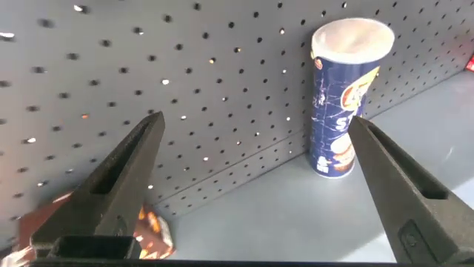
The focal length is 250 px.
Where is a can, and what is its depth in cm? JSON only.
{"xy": [352, 41], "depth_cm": 22.6}
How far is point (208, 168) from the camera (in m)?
0.31
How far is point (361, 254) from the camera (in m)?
0.29
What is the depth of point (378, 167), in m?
0.10
